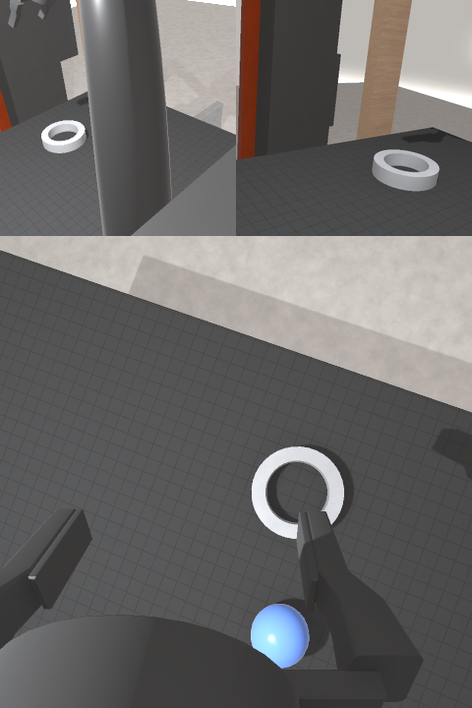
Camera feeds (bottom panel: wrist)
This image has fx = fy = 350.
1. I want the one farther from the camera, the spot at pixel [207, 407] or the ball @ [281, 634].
As for the spot at pixel [207, 407] and the ball @ [281, 634], the farther away is the spot at pixel [207, 407].
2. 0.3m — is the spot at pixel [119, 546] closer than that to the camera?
no
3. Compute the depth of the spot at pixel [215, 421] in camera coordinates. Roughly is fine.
The distance between the lens and the spot at pixel [215, 421] is 0.45m.
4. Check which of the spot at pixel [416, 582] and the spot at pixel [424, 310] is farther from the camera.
Between the spot at pixel [416, 582] and the spot at pixel [424, 310], the more distant from the lens is the spot at pixel [424, 310].
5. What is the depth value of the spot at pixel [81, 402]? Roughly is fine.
From where the picture was taken, the spot at pixel [81, 402] is about 0.48m away.
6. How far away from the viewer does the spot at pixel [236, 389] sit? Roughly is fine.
Seen from the camera, the spot at pixel [236, 389] lies at a depth of 0.45m.
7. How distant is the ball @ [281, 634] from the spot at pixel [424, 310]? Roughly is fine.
The Euclidean distance from the spot at pixel [424, 310] to the ball @ [281, 634] measures 1.36m.
